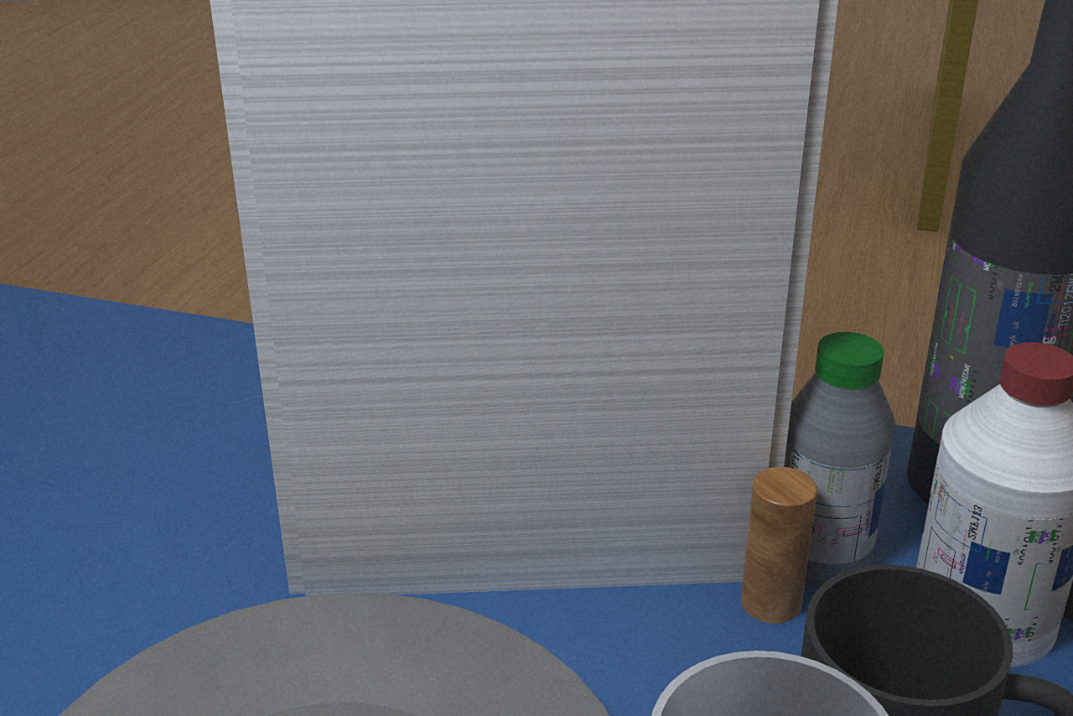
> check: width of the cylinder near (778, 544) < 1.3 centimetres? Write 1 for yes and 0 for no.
0
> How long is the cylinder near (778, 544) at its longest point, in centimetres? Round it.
Roughly 8 centimetres.
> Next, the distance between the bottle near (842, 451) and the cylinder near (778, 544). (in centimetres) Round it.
Close to 5 centimetres.
